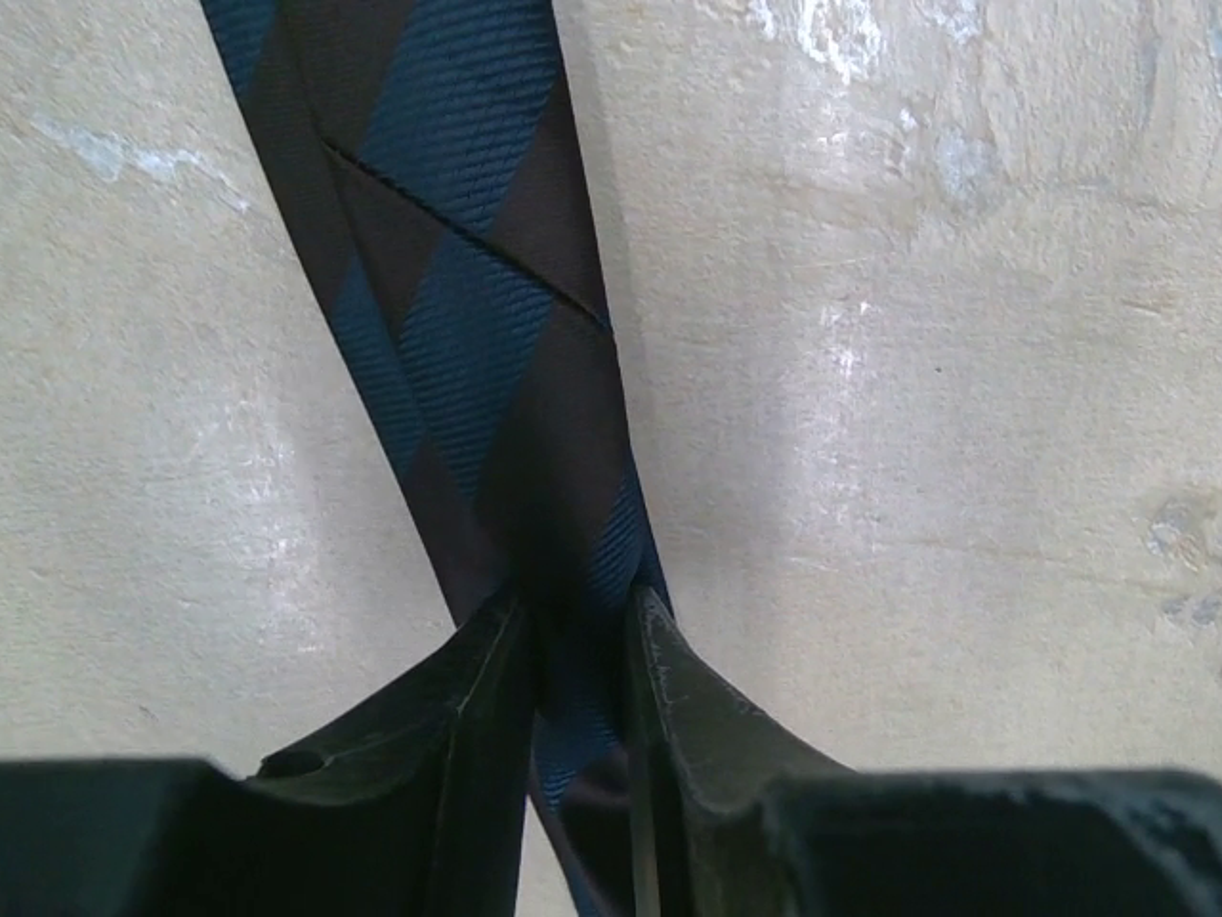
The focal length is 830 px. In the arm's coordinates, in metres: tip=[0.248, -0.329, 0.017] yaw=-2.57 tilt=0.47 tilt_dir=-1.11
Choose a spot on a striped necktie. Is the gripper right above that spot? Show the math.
Striped necktie: pixel (405, 104)
Going straight down, the gripper lands at: (581, 598)
Error right in the image ≈ -0.024 m
Error up in the image ≈ 0.081 m
Image right, in the arm's axes = (cos(yaw), sin(yaw)) = (cos(-2.57), sin(-2.57)) = (-0.841, -0.541)
Image up, in the arm's axes = (-sin(yaw), cos(yaw)) = (0.541, -0.841)
Move = error right × image right + error up × image up = -0.024 × (-0.841, -0.541) + 0.081 × (0.541, -0.841) = (0.064, -0.055) m
New position = tip + move = (0.248, -0.329) + (0.064, -0.055) = (0.312, -0.384) m
Length of the move = √(0.064² + (-0.055)²) = 0.084 m
Lined up (within 0.02 m)? 0.084 ≥ 0.02, so no
